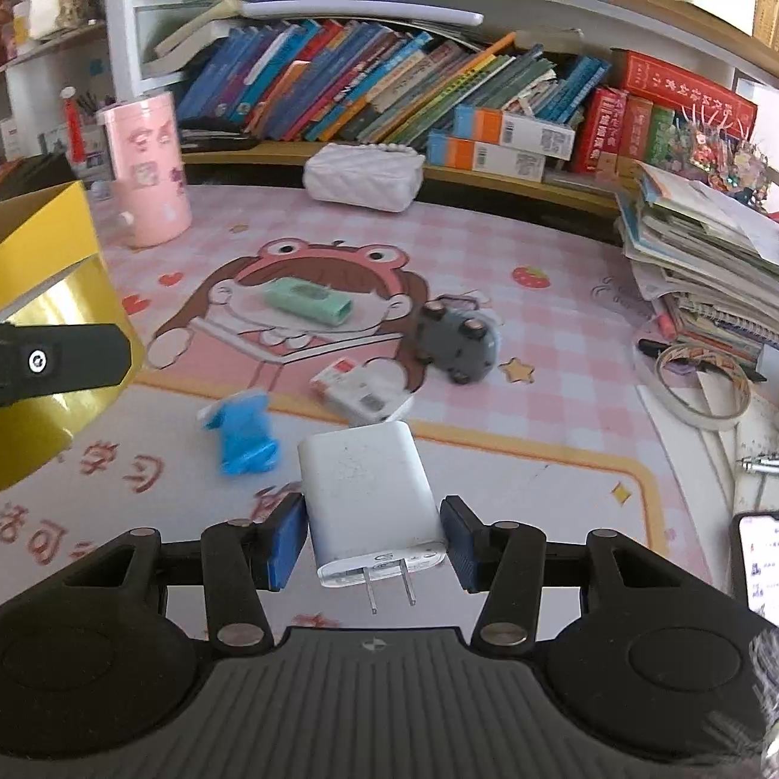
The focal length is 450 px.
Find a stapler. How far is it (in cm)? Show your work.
Position in the image: (305, 299)
Edge pixels: (301, 317), (312, 283)
Apparent span = √((312 − 301)² + (317 − 283)²) = 36 px
Physical span ≈ 2.7 cm
Distance from the camera = focal length × physical span ÷ apparent span = 450 × 2.7 ÷ 36 = 33.8 cm
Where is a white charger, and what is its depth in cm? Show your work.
Position in the image: (368, 492)
Edge pixels: (357, 426), (385, 578)
Apparent span = √((385 − 357)² + (578 − 426)²) = 155 px
Physical span ≈ 4.7 cm
Distance from the camera = focal length × physical span ÷ apparent span = 450 × 4.7 ÷ 155 = 13.6 cm
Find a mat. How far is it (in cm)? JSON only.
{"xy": [506, 239], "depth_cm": 44.2}
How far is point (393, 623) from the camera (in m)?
0.18
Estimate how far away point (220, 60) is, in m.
0.49
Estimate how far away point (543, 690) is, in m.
0.04
